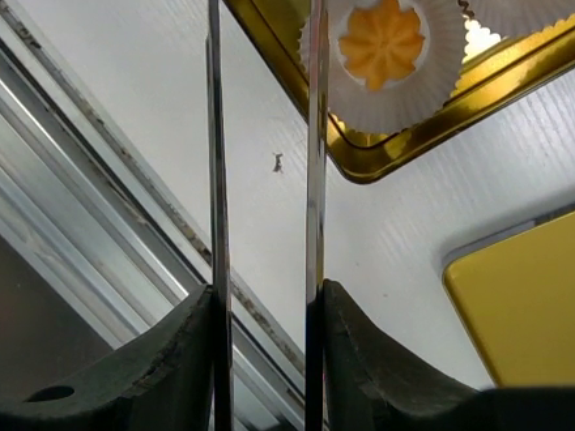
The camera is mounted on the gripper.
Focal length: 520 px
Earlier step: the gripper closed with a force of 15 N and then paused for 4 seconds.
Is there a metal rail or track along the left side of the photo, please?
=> Yes, a silvery metal track runs diagonally along the left side.
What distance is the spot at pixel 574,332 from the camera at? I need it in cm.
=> 33.7
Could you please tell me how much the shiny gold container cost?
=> Sorry, the photo can't show that.
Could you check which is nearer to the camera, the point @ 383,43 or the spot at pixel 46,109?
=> point @ 383,43
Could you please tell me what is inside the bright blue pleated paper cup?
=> The pleated paper cup is actually white, and it holds an orange, flower-shaped piece.
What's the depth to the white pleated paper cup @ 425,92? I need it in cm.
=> 25.8
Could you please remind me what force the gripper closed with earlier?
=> It was 15 N.
